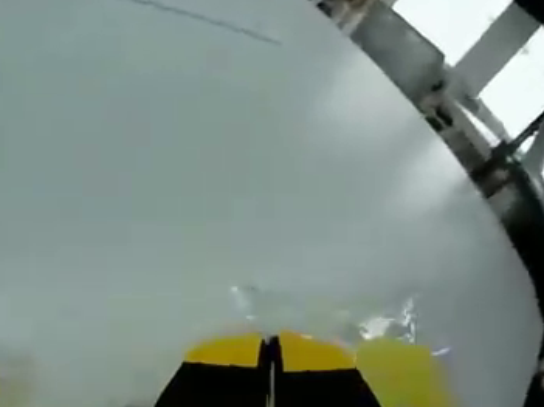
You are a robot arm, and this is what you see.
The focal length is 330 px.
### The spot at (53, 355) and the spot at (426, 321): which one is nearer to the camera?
the spot at (53, 355)

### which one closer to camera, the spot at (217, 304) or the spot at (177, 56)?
the spot at (217, 304)

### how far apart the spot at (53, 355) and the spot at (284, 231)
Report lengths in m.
approx. 0.148 m

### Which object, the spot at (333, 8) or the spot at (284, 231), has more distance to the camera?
the spot at (333, 8)

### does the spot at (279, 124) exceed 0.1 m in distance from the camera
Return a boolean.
true

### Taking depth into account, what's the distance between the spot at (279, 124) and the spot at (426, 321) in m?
approx. 0.208 m

